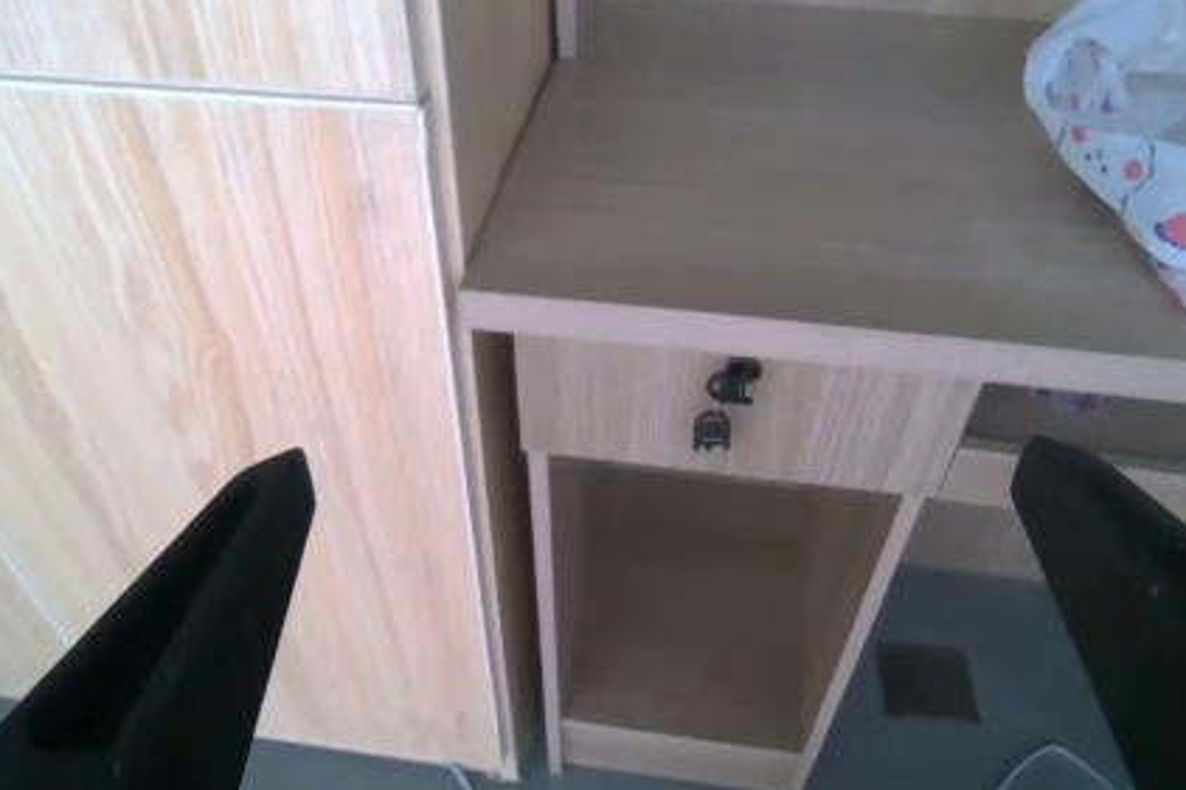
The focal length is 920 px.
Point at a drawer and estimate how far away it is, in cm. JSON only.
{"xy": [844, 425], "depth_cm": 60.4}
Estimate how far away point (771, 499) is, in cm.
122.5
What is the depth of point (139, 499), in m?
0.78
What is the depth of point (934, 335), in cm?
53.1
